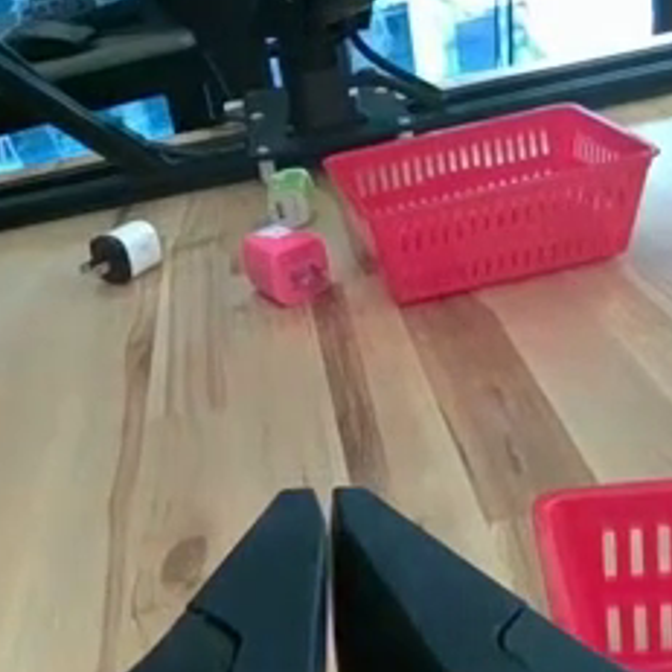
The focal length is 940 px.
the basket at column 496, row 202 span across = 0.147 metres
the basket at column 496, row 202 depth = 0.467 metres
